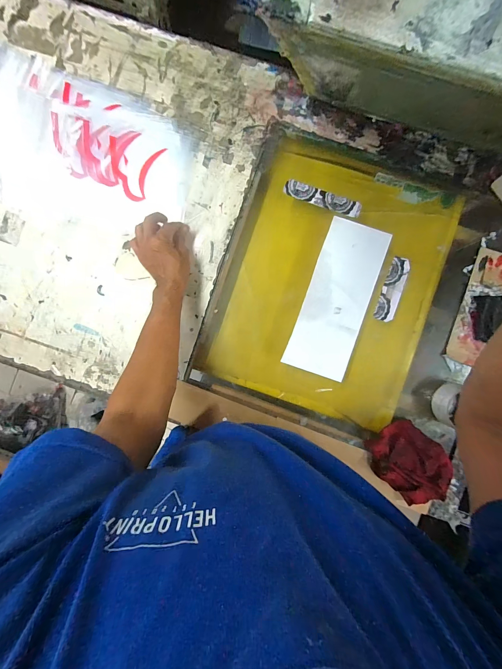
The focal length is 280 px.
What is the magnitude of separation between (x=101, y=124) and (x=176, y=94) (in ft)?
0.50

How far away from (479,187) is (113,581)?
2.477 feet

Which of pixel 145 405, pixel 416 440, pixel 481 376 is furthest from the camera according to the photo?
pixel 416 440

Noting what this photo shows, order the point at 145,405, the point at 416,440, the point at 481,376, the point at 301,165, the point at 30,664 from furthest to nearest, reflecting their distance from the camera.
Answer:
1. the point at 301,165
2. the point at 416,440
3. the point at 145,405
4. the point at 481,376
5. the point at 30,664

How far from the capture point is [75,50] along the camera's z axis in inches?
20.76

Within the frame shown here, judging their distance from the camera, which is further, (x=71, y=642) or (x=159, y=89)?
(x=159, y=89)

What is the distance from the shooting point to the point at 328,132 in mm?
519

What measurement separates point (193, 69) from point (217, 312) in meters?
0.46

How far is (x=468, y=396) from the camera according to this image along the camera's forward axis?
268 mm

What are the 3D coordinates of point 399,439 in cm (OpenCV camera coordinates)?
(27.3, 19.3, 50.9)

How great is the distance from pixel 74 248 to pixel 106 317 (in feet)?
0.49

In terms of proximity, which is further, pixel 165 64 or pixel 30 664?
pixel 165 64

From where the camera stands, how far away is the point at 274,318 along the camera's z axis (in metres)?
0.59

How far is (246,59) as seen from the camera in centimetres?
51.7

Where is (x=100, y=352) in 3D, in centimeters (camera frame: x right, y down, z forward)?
(-29.6, 3.6, 54.4)

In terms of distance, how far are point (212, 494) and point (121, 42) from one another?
0.78 m

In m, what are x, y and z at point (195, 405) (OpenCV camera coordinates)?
(-0.110, 0.140, 0.543)

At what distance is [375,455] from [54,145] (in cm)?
83.7

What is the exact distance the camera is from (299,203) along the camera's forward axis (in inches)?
22.77

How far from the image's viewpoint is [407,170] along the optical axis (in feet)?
1.76

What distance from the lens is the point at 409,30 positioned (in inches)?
5.65

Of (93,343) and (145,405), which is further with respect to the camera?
(93,343)

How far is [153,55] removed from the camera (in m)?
0.53
